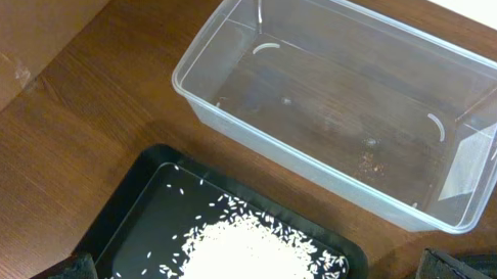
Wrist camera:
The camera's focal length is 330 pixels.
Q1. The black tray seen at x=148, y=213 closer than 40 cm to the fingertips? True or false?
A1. True

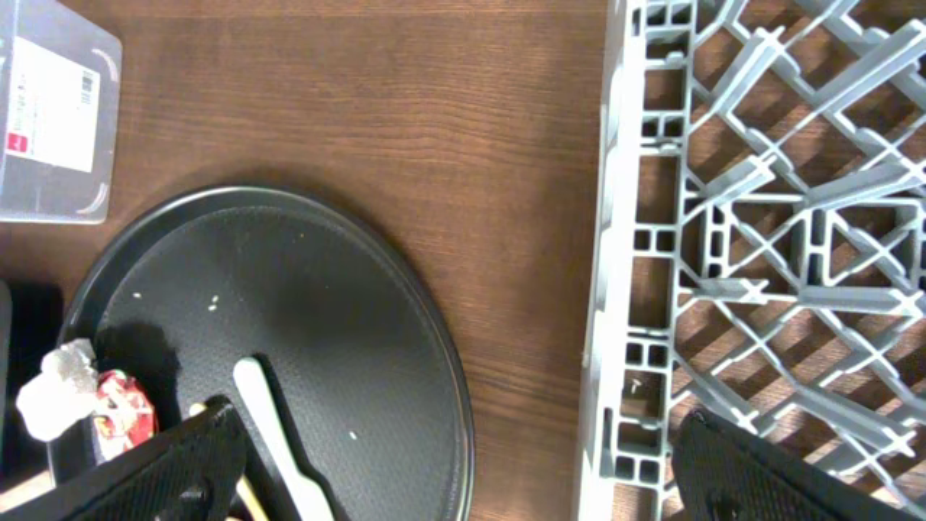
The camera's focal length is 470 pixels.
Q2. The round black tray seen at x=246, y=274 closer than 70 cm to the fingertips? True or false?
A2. True

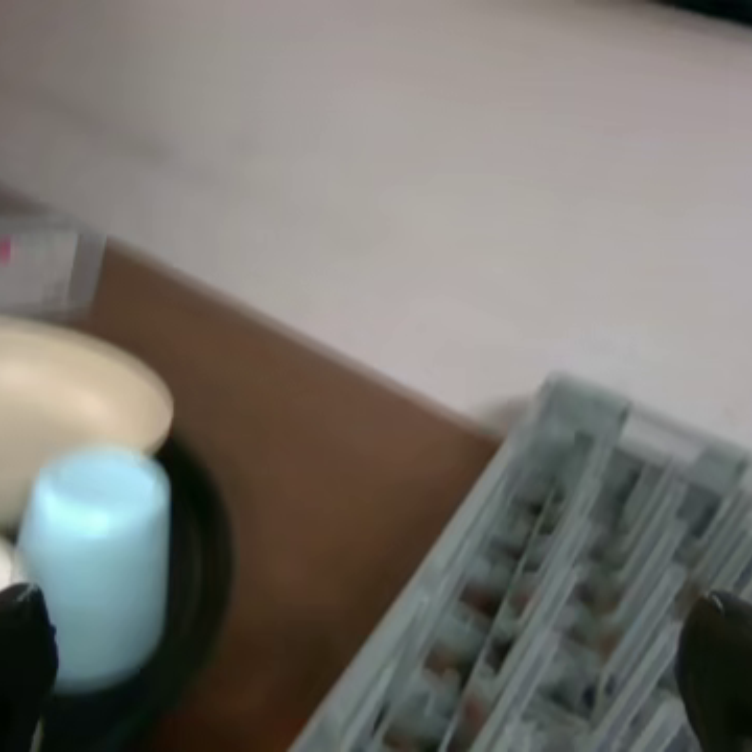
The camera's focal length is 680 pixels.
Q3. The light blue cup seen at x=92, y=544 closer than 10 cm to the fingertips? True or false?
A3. False

